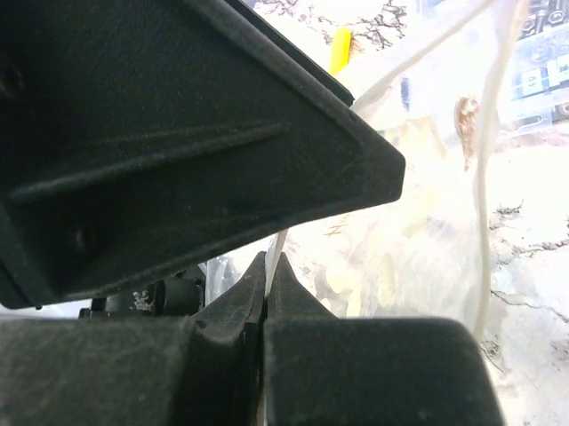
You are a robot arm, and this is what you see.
what is distance of pixel column 314, row 51 to the camera
[a] 54 millimetres
[b] 435 millimetres
[c] 216 millimetres
[d] 108 millimetres
b
what is distance of pixel column 37, row 162 to the camera
[a] 61 millimetres
[b] 21 millimetres
[c] 35 millimetres
a
what is distance of pixel column 356, row 129 to the camera
[a] 28 millimetres
[b] 74 millimetres
[c] 45 millimetres
b
what is distance of pixel column 63, row 112 to the camera
[a] 28 millimetres
[b] 61 millimetres
[c] 134 millimetres
[d] 13 millimetres
b
